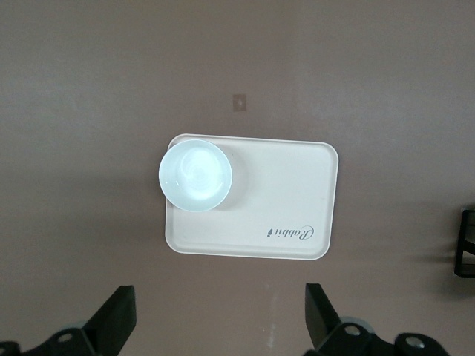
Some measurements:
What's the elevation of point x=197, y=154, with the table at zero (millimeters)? 22 millimeters
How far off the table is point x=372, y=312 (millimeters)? 0 millimeters
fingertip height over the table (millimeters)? 368 millimeters
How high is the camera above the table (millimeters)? 523 millimeters
